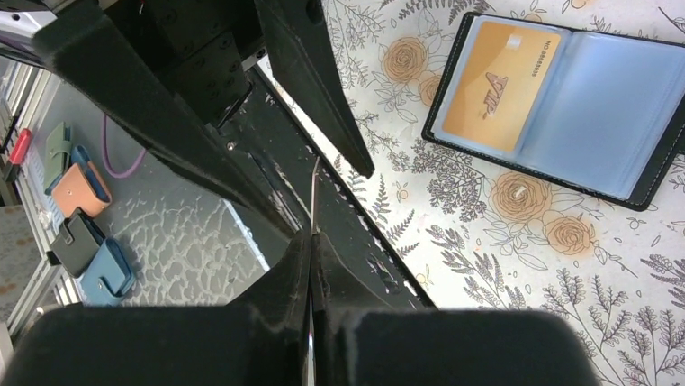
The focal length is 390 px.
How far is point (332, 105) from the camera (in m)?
0.164
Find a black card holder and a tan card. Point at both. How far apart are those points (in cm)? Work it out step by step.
Black card holder: at (76, 245), depth ≈ 60.2 cm
Tan card: at (513, 48), depth ≈ 27.7 cm
Gap in the image plane ≈ 54.8 cm
Depth gap = 60.2 - 27.7 = 32.5 cm
Distance = √(gap in the image plane² + depth gap²) = √(54.8² + 32.5²) = 63.7 cm
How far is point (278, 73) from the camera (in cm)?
18.5
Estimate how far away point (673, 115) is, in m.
0.235
